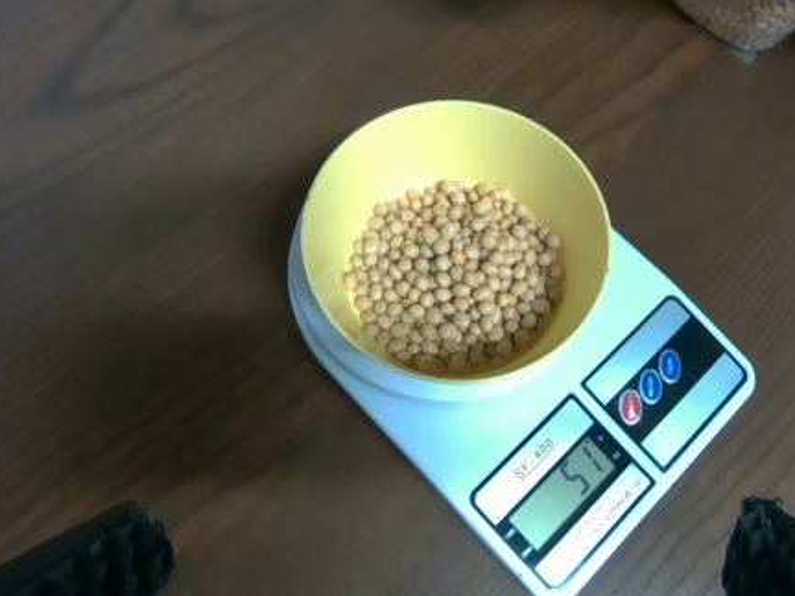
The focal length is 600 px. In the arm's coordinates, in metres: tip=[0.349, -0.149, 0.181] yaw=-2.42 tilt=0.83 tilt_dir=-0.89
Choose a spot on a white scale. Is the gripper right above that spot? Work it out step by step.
White scale: pixel (552, 458)
Where the gripper would land: (431, 559)
Offset right in the picture: about 0.054 m
Offset up in the picture: about 0.043 m
Picture right, in the arm's axes = (cos(yaw), sin(yaw)) = (cos(-2.42), sin(-2.42)) = (-0.751, -0.661)
Picture up, in the arm's axes = (-sin(yaw), cos(yaw)) = (0.661, -0.751)
Move = offset right * picture right + offset up * picture up = 0.054 * (-0.751, -0.661) + 0.043 * (0.661, -0.751) = (-0.012, -0.068) m
Target = tip + move = (0.349, -0.149) + (-0.012, -0.068) = (0.337, -0.217) m
Length of the move = sqrt((-0.012)^2 + (-0.068)^2) = 0.069 m
Lined up (within 0.02 m)? 0.069 >= 0.02, so no
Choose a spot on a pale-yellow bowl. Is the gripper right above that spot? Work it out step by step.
Pale-yellow bowl: pixel (467, 143)
Where the gripper would land: (431, 559)
Offset right in the picture: about 0.012 m
Offset up in the picture: about 0.174 m
Picture right, in the arm's axes = (cos(yaw), sin(yaw)) = (cos(-2.42), sin(-2.42)) = (-0.751, -0.661)
Picture up, in the arm's axes = (-sin(yaw), cos(yaw)) = (0.661, -0.751)
Move = offset right * picture right + offset up * picture up = 0.012 * (-0.751, -0.661) + 0.174 * (0.661, -0.751) = (0.106, -0.139) m
Target = tip + move = (0.349, -0.149) + (0.106, -0.139) = (0.455, -0.288) m
Length of the move = sqrt(0.106^2 + (-0.139)^2) = 0.175 m
Lined up (within 0.02 m)? 0.175 >= 0.02, so no
